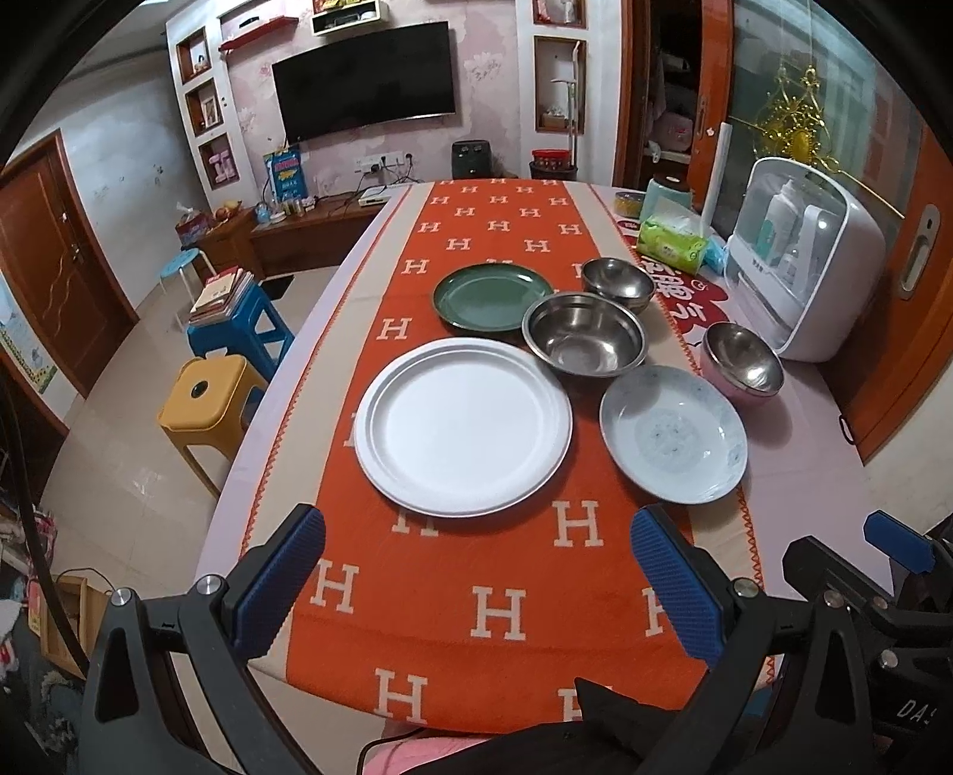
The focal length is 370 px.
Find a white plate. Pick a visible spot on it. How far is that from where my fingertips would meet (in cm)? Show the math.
Where the fingertips would meet: at (474, 500), depth ≈ 13.1 cm
White plate: at (461, 426), depth ≈ 39.0 cm
Forward = object depth - fingertip depth = 39.0 - 13.1 = 25.9 cm
Right of the fingertips ≈ -1.4 cm
Down from the fingertips ≈ -1.2 cm
Total distance = √(forward² + right² + down²) = √(25.9² + (-1.4)² + (-1.2)²) = 26.0 cm
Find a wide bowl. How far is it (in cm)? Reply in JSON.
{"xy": [584, 334], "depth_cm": 46.5}
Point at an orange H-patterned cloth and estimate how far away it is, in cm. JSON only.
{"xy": [468, 625], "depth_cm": 26.5}
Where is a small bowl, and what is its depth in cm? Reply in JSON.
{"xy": [617, 281], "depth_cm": 49.5}
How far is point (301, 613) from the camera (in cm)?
26.8
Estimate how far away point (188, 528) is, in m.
1.069
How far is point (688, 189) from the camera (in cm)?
57.9
